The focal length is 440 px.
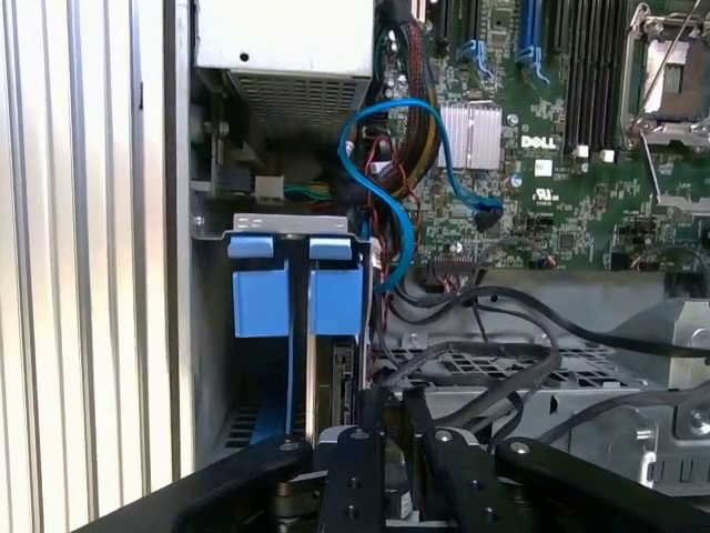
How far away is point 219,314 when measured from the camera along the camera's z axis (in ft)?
0.70

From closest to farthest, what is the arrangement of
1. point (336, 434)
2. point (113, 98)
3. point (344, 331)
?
1. point (336, 434)
2. point (344, 331)
3. point (113, 98)

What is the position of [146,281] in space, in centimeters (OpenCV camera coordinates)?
(-14.8, 0.6, 31.2)

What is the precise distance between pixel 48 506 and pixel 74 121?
10.89 inches

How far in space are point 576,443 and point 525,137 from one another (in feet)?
0.67

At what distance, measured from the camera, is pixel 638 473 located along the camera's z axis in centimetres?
19.6

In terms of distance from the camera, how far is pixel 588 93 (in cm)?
31.1

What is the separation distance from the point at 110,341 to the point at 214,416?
0.14 meters

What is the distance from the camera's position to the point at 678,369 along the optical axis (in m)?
0.26

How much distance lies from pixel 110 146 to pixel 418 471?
0.30m

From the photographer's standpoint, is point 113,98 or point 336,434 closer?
point 336,434

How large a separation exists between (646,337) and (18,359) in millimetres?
421

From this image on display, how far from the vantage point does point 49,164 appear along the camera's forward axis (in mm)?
296

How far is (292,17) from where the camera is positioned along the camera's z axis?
15.3cm

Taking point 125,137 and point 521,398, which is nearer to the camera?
point 521,398

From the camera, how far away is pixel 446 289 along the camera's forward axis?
312mm

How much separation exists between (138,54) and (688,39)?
392mm

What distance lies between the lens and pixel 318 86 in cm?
16.8

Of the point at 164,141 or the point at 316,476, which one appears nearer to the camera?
the point at 316,476

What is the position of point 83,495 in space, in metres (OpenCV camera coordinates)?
(-0.199, 0.164, 0.320)

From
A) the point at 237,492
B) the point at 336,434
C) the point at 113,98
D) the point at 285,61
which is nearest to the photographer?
the point at 237,492

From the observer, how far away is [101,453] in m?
0.32

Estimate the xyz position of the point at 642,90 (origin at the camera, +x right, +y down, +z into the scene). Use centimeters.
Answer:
(21.1, -13.3, 31.7)
